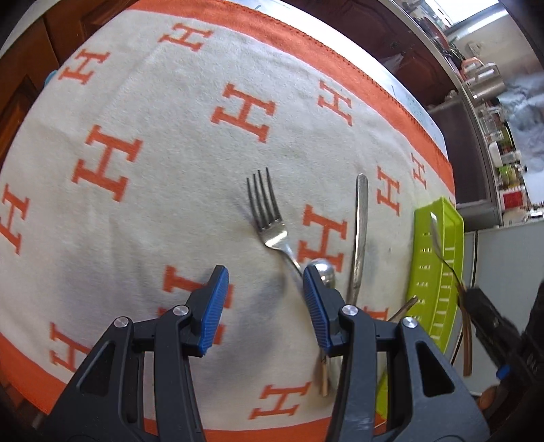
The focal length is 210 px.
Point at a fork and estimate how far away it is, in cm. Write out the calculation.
Pixel: (269, 223)
Edges: (257, 230), (283, 222)
Span in pixels = sqrt((283 - 257)^2 + (230 - 222)^2) = 27 px
Real span ≈ 2.0 cm
Distance from the camera = focal length * real span / span in pixels = 210 * 2.0 / 27 = 15.6 cm
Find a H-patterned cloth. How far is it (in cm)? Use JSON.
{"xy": [129, 163], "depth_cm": 11.4}
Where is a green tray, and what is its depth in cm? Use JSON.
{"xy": [431, 279], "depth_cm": 17.6}
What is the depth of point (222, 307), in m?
0.10
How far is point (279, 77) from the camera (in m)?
0.17
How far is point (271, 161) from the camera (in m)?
0.15
